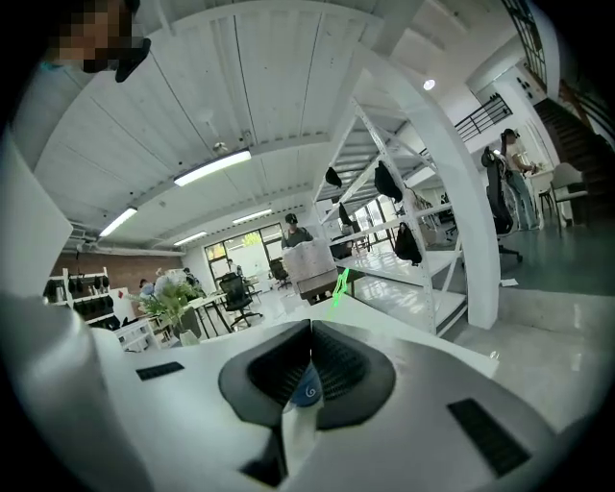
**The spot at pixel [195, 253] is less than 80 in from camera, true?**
no

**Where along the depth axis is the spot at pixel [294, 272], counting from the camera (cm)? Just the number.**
225.6

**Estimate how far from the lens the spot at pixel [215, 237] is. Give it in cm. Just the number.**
481.5

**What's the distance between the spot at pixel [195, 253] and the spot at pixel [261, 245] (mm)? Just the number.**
2723

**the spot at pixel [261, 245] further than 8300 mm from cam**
no

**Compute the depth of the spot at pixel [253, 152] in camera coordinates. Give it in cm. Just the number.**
236.6

